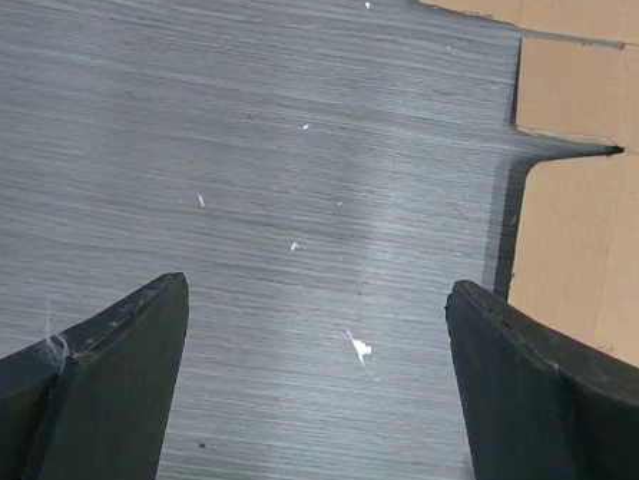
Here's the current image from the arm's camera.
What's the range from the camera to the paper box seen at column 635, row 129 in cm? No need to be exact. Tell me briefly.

Close to 31 cm.

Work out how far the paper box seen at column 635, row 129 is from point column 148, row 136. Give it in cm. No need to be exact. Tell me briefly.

Roughly 27 cm in a straight line.

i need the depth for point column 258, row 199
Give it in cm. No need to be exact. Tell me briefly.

31 cm.

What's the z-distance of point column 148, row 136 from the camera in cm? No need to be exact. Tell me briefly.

30 cm from the camera.

